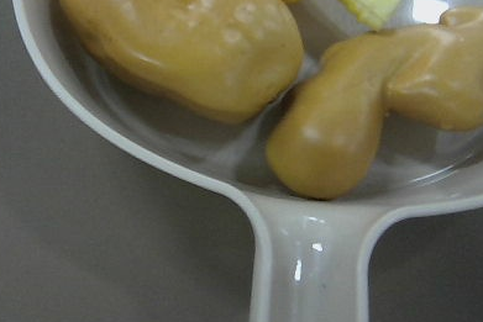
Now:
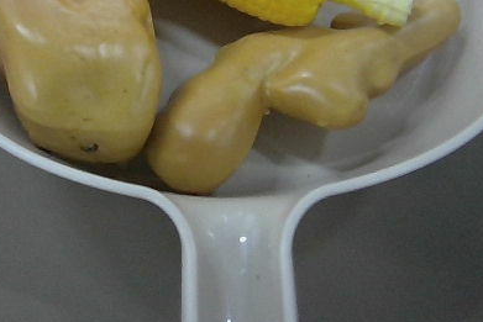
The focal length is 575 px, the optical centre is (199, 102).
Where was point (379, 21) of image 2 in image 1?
moved
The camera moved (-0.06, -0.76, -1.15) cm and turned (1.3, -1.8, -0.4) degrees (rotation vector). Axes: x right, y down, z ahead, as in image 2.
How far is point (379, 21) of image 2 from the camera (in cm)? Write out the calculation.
In image 1: it moved, so can't triangulate
Depth by eye ≈ 21.6 cm
